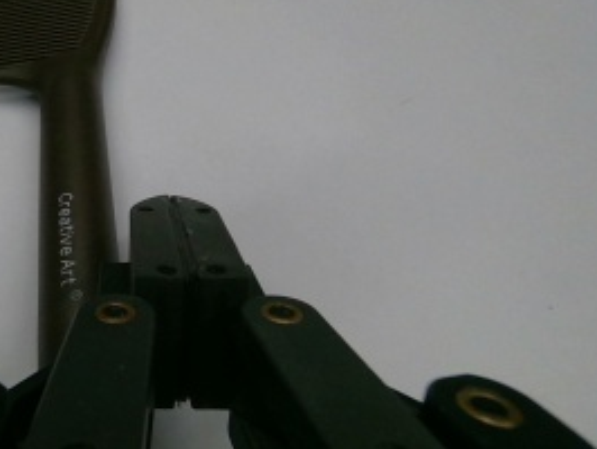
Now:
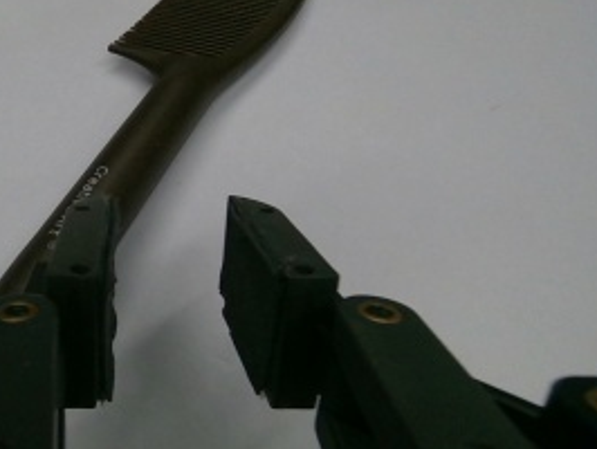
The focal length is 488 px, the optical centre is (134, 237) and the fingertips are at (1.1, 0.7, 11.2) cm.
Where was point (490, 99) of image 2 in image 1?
[403, 94]
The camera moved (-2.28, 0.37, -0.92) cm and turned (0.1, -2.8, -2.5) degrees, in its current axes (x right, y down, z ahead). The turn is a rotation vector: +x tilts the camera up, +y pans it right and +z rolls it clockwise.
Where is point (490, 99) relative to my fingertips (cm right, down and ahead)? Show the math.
Match in image 1: (403, 94)
Lens distortion: small
Corrected for the turn = (403, 94) rotated by (-0.1, 2.8, 2.5) degrees = (441, 103)
Disparity in x = 441 - 490 = -49 px
Pixels from centre = 441 - 134 = 307 px
Depth = (focal length * move right - pixels from centre * move ahead) / disparity = (488 * (-2.28) - 307 * (-0.92)) / (-49) = (-1112.64 - (-282.44)) / (-49) = -830.2 / (-49) = 16.9 cm
Right of the camera ≈ 12.5 cm
Down from the camera ≈ -4.8 cm
Offset = (right, down, depth) - fingertips = (12.5, -4.8, 16.9) - (1.1, 0.7, 11.2) = (11.4, -5.5, 5.7) cm
Would the fingertips close on that exact spot? no
